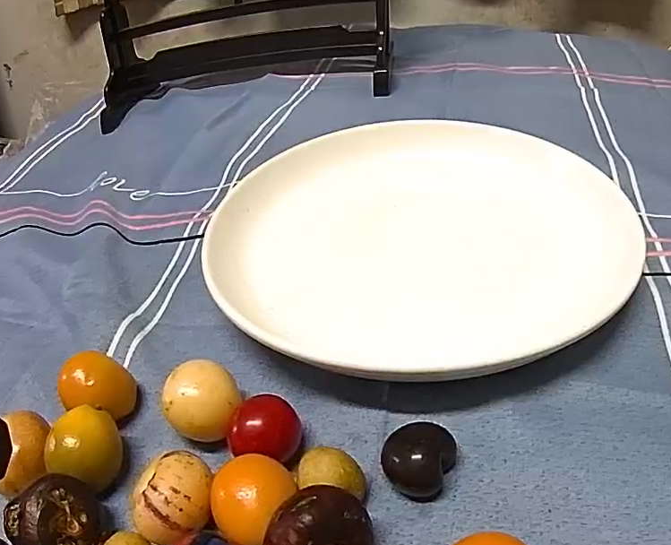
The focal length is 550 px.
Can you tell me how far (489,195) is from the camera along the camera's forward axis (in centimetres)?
36.9

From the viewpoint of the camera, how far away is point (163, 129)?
569mm

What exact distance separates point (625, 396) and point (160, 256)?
31.0 centimetres

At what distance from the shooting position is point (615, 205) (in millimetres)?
308

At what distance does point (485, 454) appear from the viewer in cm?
21.5

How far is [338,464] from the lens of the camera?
20.1cm

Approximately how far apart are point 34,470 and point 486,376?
0.746ft

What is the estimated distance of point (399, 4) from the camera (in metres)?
1.165

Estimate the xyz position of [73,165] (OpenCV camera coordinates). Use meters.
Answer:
(-0.292, -0.127, 0.556)

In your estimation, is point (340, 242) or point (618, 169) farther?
point (618, 169)

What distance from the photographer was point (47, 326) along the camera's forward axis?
0.337 metres

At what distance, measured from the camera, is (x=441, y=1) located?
1139mm

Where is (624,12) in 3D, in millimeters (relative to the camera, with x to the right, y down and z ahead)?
(595, -622, 1024)

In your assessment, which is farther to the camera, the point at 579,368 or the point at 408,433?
the point at 579,368

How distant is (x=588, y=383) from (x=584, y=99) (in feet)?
1.200

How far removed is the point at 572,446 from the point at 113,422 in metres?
0.209
